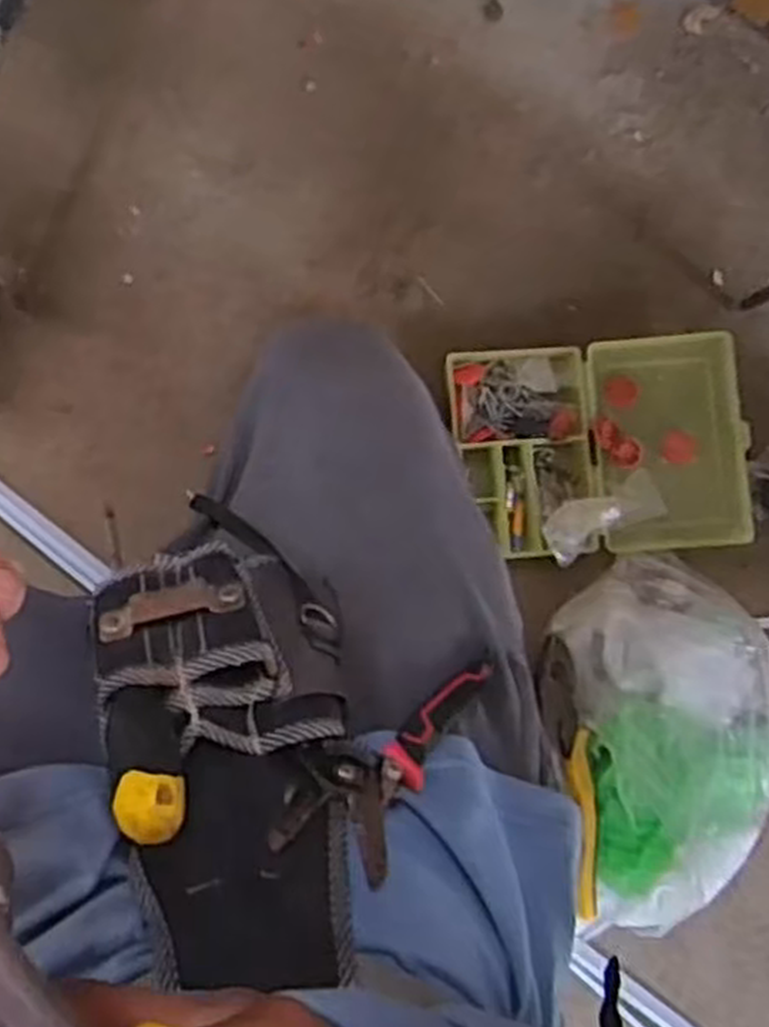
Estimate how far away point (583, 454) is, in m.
0.759
